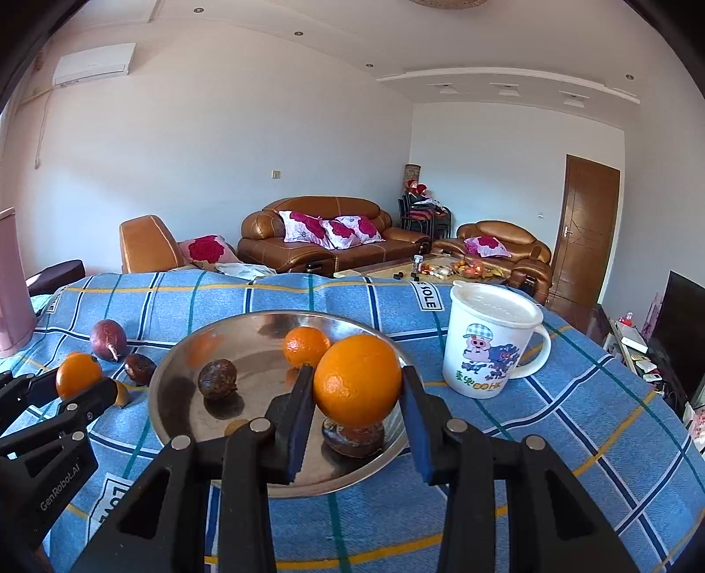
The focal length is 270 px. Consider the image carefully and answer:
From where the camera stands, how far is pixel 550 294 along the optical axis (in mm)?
3291

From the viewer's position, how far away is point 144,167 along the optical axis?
5.102 ft

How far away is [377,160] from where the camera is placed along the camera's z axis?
358.5cm

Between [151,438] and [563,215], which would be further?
[563,215]

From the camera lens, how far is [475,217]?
368.1 cm

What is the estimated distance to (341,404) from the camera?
9.7cm

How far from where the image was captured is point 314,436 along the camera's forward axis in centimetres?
19.6

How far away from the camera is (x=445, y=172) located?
3.806 meters

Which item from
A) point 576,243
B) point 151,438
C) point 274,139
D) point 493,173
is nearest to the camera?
point 151,438

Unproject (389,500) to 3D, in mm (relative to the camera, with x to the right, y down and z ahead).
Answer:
(22, 129, 143)

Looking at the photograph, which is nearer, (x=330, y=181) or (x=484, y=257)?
(x=484, y=257)

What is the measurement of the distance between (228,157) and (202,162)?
0.274 meters

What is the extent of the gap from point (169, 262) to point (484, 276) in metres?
1.994

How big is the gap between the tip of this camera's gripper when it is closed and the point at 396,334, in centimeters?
20.2

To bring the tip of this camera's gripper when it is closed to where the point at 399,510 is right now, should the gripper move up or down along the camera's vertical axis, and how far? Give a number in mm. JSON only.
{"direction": "down", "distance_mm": 96}

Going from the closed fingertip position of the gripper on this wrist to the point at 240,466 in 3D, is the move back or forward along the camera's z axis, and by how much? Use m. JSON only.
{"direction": "back", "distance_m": 0.074}

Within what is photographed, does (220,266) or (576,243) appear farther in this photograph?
(576,243)

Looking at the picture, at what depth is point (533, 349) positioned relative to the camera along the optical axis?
269 mm

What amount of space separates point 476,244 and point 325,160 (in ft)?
6.974

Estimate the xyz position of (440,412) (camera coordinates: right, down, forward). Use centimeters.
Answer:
(2.8, 3.6, 8.2)

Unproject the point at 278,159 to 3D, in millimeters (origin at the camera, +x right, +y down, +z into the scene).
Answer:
(-827, -1543, 2533)

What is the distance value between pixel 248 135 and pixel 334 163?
1208 mm

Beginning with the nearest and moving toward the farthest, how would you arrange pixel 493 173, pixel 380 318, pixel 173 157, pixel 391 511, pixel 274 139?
pixel 391 511 < pixel 380 318 < pixel 173 157 < pixel 274 139 < pixel 493 173

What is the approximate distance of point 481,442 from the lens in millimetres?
64

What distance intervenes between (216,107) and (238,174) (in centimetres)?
76.4

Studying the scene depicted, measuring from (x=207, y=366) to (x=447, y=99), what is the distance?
4896 millimetres

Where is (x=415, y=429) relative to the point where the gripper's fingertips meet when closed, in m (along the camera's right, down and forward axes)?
(0.019, 0.005, -0.047)
